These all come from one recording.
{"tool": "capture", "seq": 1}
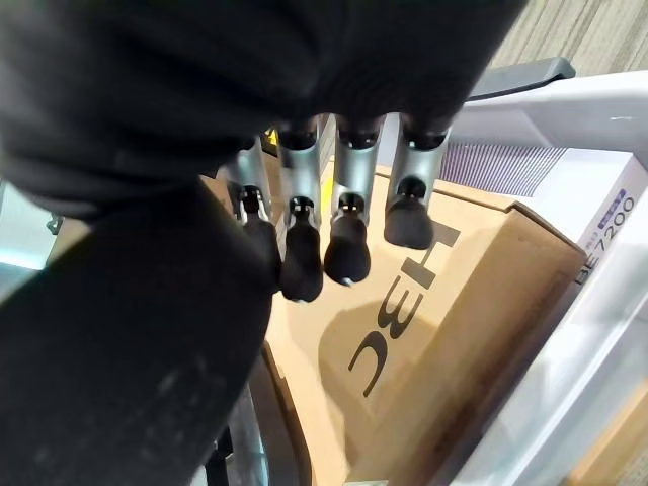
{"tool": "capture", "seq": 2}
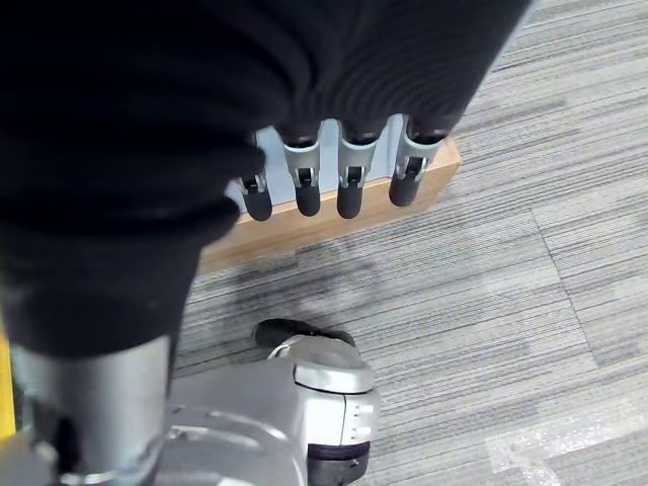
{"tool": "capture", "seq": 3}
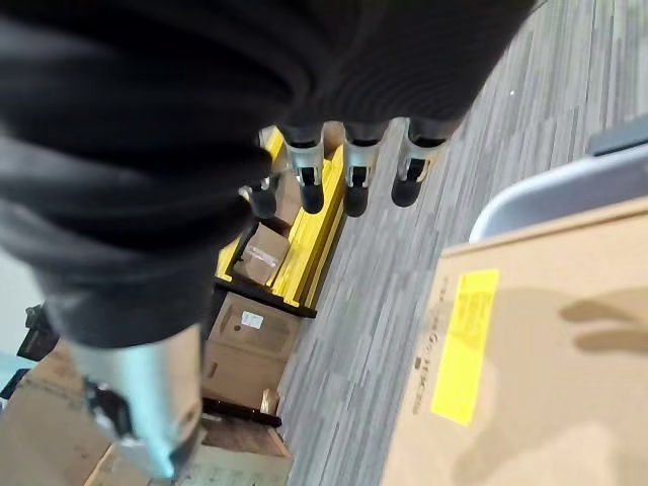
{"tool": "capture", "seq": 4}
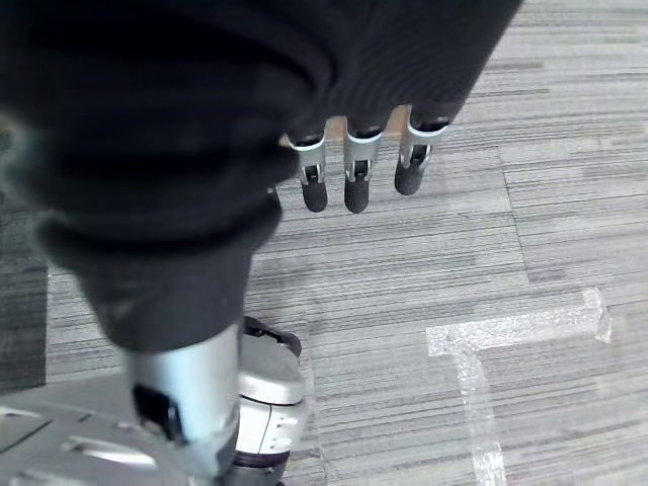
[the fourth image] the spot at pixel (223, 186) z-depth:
6 centimeters
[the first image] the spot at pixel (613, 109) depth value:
25 centimeters
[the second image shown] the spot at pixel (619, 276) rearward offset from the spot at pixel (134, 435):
41 centimeters
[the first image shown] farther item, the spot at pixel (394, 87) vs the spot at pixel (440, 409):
the spot at pixel (440, 409)
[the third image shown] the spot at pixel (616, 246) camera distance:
18 centimeters
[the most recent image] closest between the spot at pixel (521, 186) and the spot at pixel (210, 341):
the spot at pixel (210, 341)
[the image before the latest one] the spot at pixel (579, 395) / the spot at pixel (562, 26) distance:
124 centimeters
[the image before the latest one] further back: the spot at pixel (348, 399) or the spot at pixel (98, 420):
the spot at pixel (348, 399)
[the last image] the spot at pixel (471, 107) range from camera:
62 centimeters
